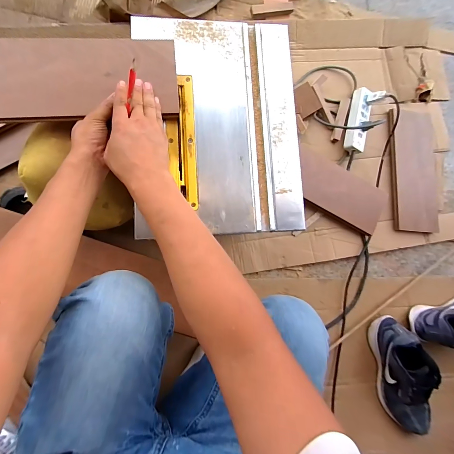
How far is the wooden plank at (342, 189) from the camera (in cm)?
77.0
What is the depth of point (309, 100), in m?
0.753
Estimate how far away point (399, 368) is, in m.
0.635
